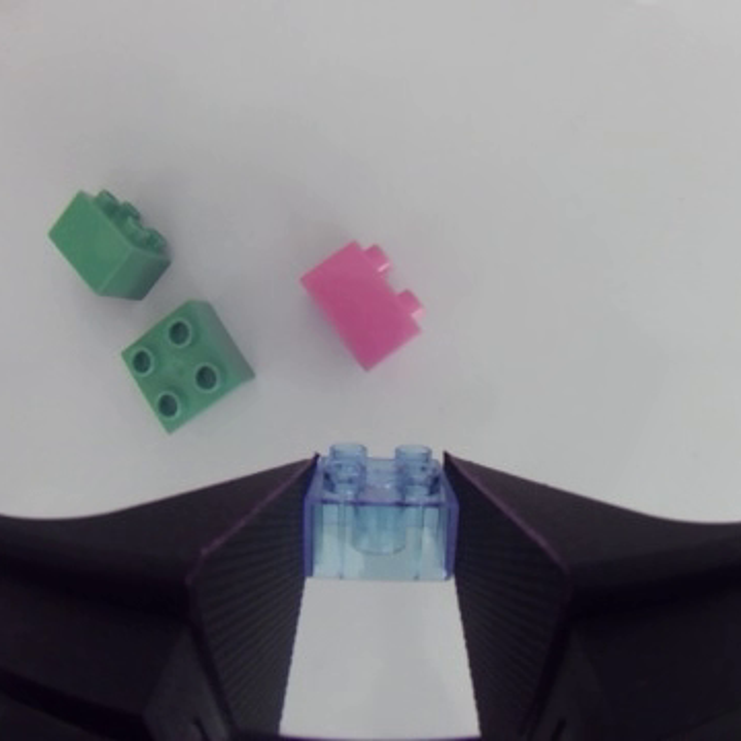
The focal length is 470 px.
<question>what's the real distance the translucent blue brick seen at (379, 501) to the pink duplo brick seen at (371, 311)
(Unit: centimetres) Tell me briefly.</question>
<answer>roughly 5.5cm</answer>
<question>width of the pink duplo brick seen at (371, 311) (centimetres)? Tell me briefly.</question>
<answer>Around 1.8cm, I'd say.</answer>
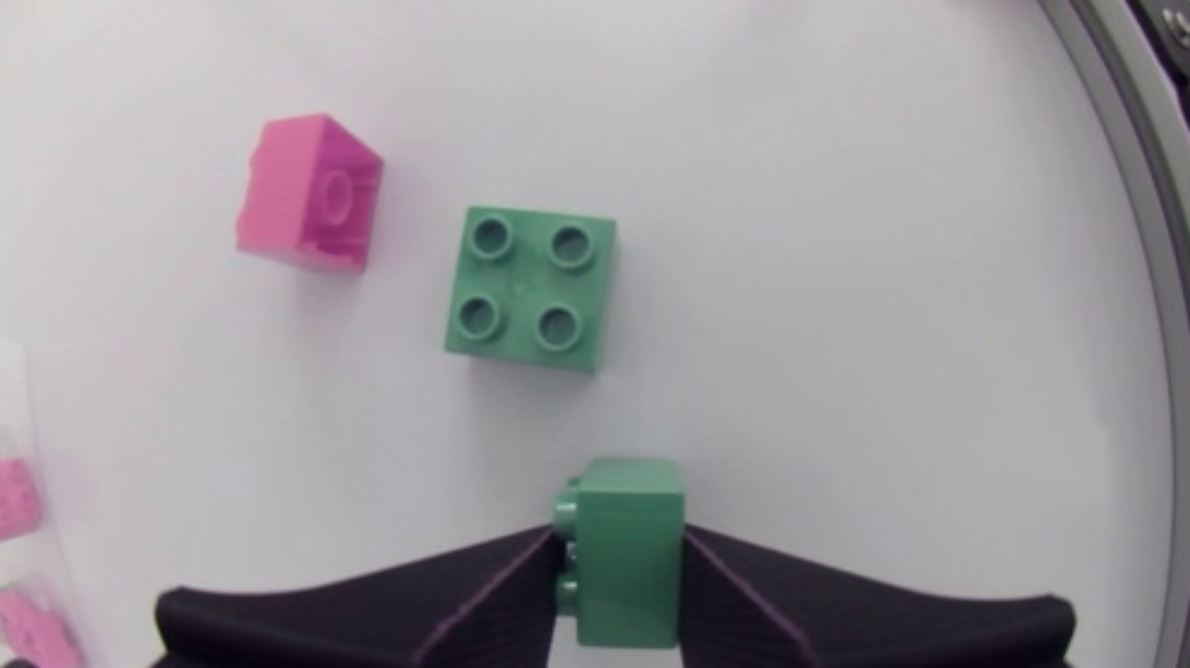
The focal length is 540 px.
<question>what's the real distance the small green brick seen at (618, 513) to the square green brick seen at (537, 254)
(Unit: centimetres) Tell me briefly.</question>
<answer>roughly 5.2cm</answer>
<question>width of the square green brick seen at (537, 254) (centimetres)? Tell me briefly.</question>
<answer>Around 3.1cm, I'd say.</answer>
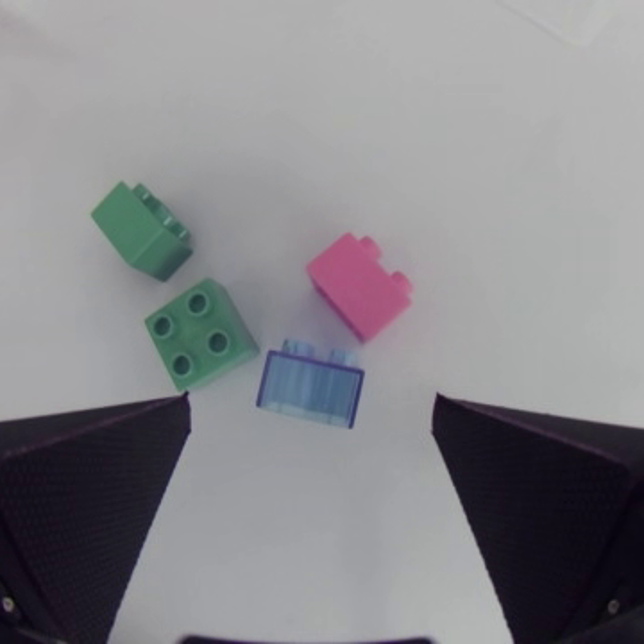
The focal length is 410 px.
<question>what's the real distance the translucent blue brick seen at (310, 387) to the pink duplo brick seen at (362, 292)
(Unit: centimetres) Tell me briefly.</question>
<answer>roughly 3.4cm</answer>
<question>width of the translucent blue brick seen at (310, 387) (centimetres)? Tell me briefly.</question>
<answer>Around 1.9cm, I'd say.</answer>
